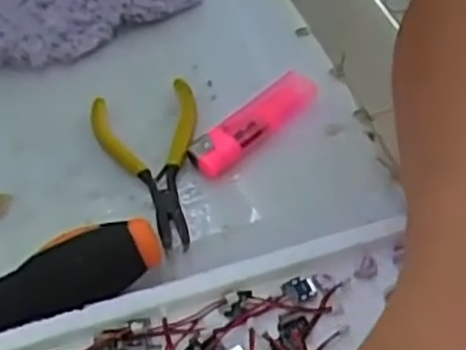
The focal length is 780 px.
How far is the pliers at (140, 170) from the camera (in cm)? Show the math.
Edges: (96, 98), (187, 249)
Real size parallel to the image plane: about 8.9 cm
Size in pixels = sqrt((187 - 96)^2 + (249 - 98)^2) = 176 px
Depth = focal length * real size / size in pixels = 780 * 8.9 / 176 = 39.4 cm
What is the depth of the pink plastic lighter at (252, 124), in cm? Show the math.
Edges: (196, 168), (312, 81)
Real size parallel to the image plane: about 7.6 cm
Size in pixels = sqrt((312 - 196)^2 + (168 - 81)^2) = 145 px
Depth = focal length * real size / size in pixels = 780 * 7.6 / 145 = 40.9 cm
